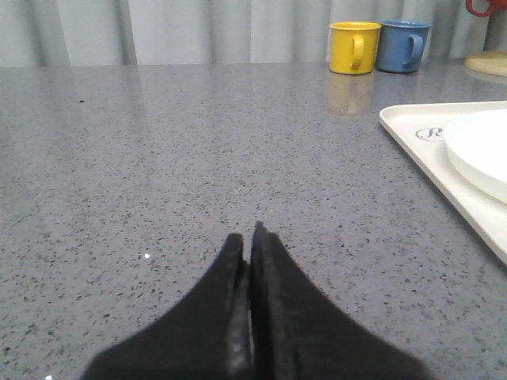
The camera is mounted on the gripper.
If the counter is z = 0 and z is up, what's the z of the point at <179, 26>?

~6.1 cm

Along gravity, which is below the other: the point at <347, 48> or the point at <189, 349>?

the point at <347, 48>

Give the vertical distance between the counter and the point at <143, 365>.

~9.4 cm

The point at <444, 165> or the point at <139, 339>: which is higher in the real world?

the point at <139, 339>

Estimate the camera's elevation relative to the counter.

~14.4 cm

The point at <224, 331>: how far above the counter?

~8.9 cm

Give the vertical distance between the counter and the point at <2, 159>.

~0.0 cm

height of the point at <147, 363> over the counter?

~9.4 cm

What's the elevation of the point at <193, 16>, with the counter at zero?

~7.6 cm

